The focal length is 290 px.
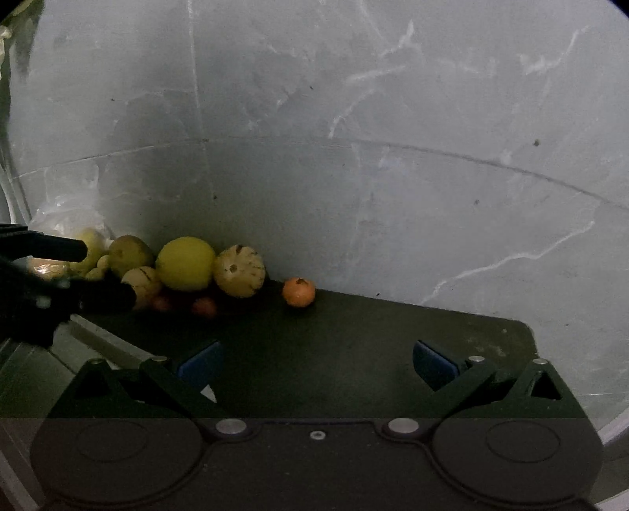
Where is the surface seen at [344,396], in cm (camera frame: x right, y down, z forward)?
(1.7, 8.2, 18.5)

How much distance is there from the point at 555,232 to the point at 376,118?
0.608 feet

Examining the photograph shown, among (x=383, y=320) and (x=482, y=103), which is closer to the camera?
(x=482, y=103)

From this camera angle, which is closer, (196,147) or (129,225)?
(196,147)

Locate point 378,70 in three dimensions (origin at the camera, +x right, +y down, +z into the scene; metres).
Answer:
(0.042, -0.145, 0.171)

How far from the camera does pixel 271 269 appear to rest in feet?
1.009

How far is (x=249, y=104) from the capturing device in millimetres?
209

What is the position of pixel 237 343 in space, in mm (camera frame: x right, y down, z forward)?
(-65, 55, 220)

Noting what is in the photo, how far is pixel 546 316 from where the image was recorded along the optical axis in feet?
0.811

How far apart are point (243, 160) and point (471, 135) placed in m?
0.192

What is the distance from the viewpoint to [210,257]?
0.849ft

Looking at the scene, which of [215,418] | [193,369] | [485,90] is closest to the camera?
[215,418]

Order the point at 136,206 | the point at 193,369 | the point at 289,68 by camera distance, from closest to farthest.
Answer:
1. the point at 193,369
2. the point at 289,68
3. the point at 136,206

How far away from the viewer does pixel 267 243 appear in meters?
0.290

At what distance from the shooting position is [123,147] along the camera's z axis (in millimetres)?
258

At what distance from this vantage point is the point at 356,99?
0.189 m

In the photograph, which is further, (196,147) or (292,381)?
(196,147)

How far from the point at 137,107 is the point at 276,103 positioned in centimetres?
16.1

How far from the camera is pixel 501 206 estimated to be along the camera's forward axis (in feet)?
0.672

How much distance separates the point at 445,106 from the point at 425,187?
0.068 meters

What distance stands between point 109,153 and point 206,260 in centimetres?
20.5

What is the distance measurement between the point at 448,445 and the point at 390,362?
167 mm

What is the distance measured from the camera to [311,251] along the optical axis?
0.283 metres
